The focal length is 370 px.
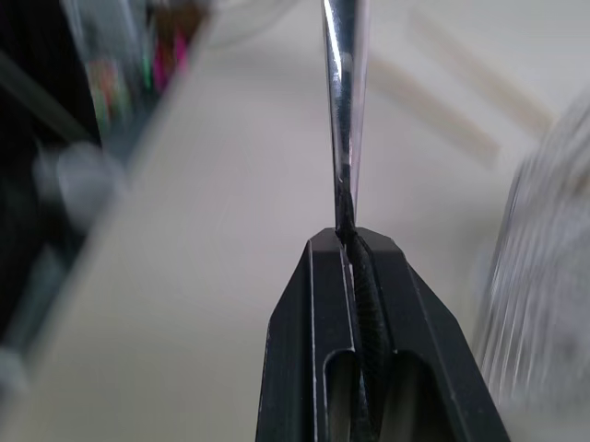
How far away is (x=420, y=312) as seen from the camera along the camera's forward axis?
0.208ft

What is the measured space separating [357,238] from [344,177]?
1.6 cm

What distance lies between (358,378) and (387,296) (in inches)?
0.58

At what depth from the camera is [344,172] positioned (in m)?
0.090

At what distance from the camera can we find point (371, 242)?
81mm

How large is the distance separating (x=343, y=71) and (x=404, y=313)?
5.6cm

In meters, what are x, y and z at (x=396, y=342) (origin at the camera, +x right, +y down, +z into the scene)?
(0.017, 0.019, 0.058)

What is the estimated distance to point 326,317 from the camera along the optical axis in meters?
0.062

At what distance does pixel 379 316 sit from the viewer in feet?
0.203

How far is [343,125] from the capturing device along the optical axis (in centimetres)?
8.9

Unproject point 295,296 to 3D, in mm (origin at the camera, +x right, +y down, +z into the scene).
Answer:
(1, 14, 70)

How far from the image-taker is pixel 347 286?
6.8cm

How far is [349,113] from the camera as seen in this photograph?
3.43 inches

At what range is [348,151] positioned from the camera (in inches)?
3.58

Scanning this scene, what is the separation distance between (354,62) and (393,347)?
6.3 centimetres

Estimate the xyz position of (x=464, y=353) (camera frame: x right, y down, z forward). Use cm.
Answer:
(2.9, 2.2, 6.0)
